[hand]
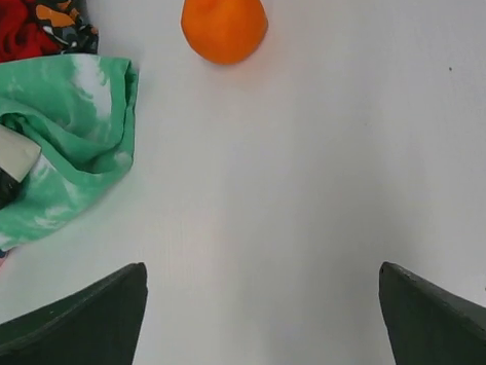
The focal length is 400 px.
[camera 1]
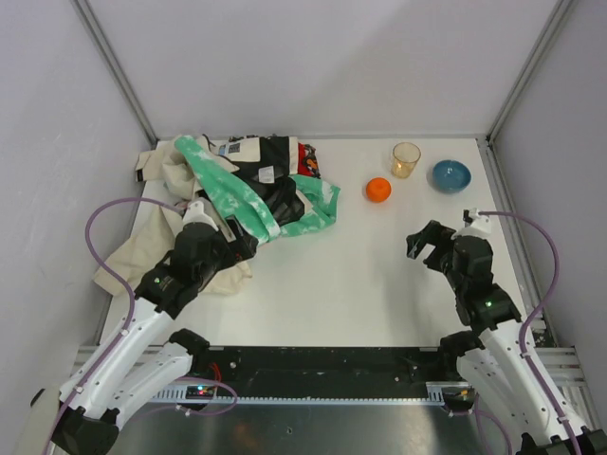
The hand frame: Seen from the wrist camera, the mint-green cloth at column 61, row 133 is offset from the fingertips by 194 millimeters to the left.
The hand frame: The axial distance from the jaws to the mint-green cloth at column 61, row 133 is 230 millimeters.
